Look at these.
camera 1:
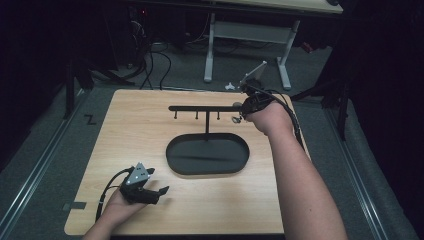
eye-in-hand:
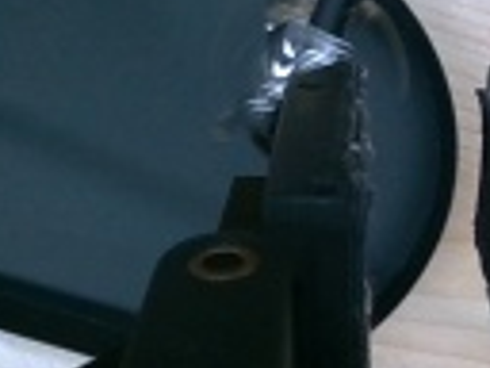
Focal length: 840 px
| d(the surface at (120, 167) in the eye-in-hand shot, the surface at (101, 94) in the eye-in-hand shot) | 3 centimetres |
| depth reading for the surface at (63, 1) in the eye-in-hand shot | 30 centimetres |
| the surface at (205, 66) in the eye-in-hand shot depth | 30 centimetres |
